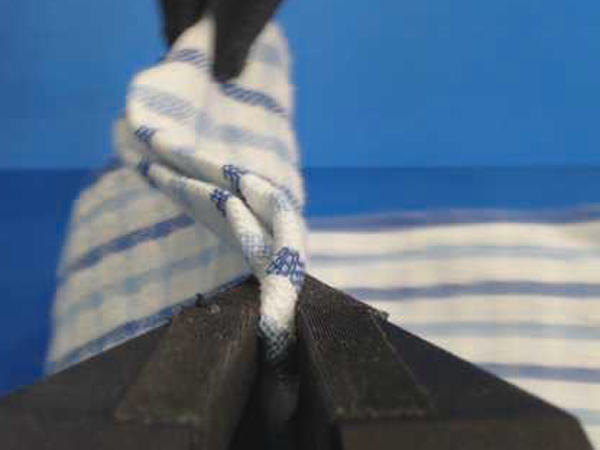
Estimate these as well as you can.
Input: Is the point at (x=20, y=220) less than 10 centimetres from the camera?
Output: nope
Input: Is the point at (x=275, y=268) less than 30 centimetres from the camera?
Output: yep
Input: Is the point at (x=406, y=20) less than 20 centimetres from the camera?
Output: nope
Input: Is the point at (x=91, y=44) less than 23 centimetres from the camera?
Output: nope
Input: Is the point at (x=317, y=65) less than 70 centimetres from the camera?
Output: yep
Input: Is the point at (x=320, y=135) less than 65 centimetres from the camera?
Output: yep
